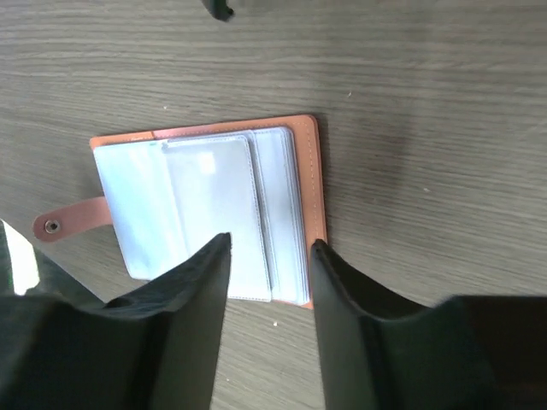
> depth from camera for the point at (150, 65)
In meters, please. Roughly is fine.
0.19 meters
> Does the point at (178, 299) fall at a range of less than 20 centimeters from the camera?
yep
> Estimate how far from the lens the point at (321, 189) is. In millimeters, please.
161 millimeters
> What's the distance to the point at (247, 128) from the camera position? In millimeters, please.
168 millimeters
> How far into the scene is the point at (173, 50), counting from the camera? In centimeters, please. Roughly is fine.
18 centimeters
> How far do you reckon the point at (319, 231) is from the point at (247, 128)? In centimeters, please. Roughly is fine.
6 centimeters
